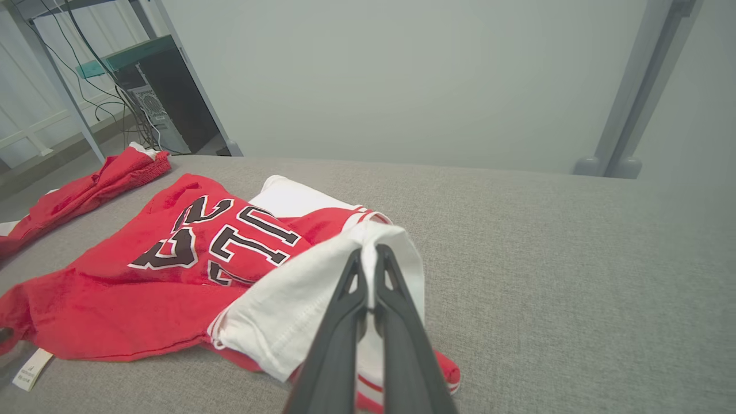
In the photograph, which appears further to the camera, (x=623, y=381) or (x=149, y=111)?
(x=149, y=111)

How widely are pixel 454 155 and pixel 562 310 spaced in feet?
1.526

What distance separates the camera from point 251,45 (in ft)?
1.946

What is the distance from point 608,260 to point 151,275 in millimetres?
379

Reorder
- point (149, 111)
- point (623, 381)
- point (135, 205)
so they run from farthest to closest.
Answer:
point (149, 111), point (135, 205), point (623, 381)

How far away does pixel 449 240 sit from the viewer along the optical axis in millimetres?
257

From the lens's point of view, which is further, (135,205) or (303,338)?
(135,205)

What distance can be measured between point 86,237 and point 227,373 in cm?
32.0

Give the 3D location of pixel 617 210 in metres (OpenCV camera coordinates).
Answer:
(0.244, 0.007, 0.269)

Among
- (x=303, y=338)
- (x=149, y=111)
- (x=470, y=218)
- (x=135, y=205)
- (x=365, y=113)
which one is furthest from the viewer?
(x=149, y=111)

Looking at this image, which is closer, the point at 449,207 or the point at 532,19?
the point at 449,207

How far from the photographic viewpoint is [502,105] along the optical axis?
524 mm

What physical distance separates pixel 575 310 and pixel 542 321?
27 mm

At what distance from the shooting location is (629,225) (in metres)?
0.251

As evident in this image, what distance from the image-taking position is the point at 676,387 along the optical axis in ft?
0.497

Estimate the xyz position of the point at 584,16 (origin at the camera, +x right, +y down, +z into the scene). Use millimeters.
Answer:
(326, -281, 408)

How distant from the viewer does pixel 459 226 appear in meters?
0.270

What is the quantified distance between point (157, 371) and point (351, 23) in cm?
55.8

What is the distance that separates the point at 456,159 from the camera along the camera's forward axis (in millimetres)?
623

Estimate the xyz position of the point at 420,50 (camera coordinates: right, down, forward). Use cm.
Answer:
(9.6, -27.6, 50.6)

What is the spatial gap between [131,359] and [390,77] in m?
0.551

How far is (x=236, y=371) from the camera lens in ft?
0.617

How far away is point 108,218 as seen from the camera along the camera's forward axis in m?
0.381
